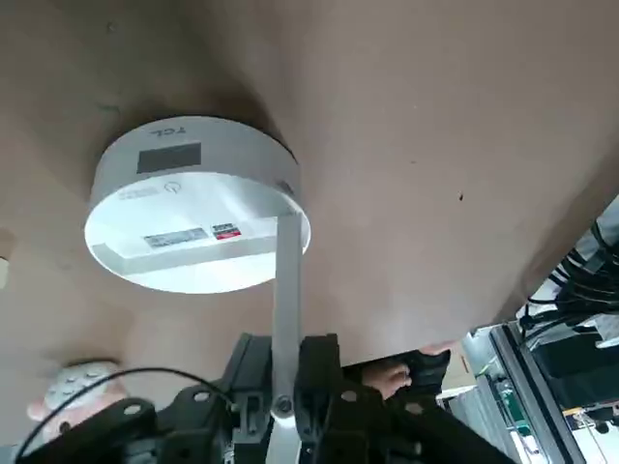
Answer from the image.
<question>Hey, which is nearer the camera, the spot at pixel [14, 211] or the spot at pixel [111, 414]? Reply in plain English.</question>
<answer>Of the spot at pixel [111, 414] and the spot at pixel [14, 211], the one nearer the lens is the spot at pixel [111, 414].</answer>
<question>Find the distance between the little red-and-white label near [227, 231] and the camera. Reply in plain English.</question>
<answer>From where the picture was taken, the little red-and-white label near [227, 231] is about 21.3 cm away.</answer>
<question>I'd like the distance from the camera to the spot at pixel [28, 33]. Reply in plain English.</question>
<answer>Along the camera's viewing axis, the spot at pixel [28, 33] is 13.5 cm out.</answer>
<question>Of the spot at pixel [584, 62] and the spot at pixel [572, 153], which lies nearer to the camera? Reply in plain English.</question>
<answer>Between the spot at pixel [572, 153] and the spot at pixel [584, 62], the nearer to the camera turns out to be the spot at pixel [584, 62].</answer>
